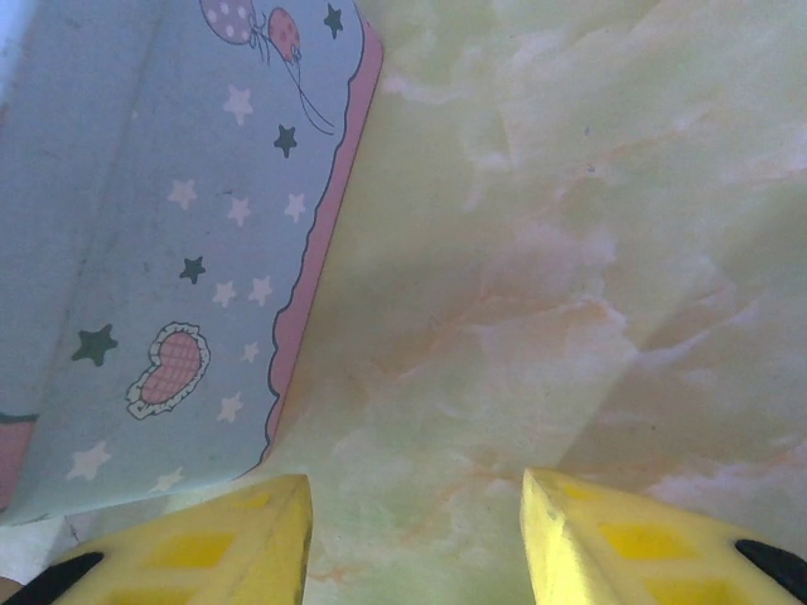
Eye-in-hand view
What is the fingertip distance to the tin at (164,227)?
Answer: Around 6.6 cm to the tin at (164,227).
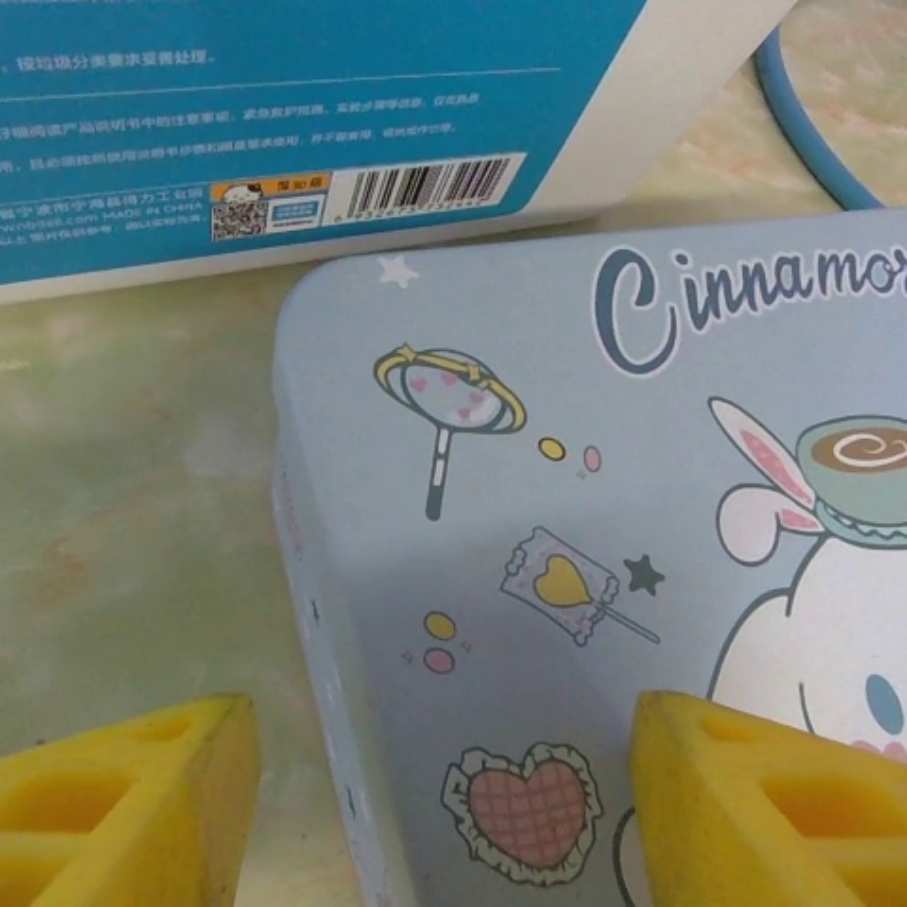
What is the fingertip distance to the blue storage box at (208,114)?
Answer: Around 10.5 cm to the blue storage box at (208,114).
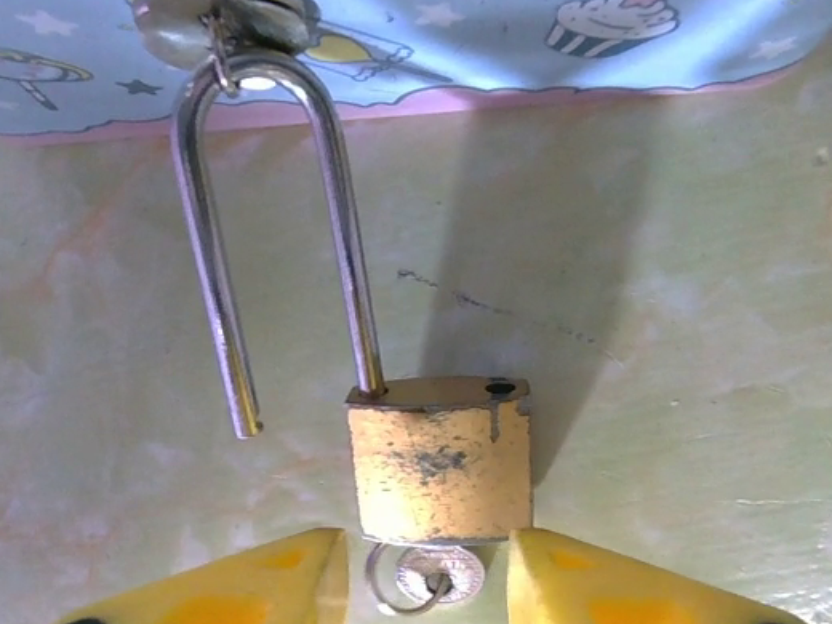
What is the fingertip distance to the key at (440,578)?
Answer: Around 2.5 cm to the key at (440,578).
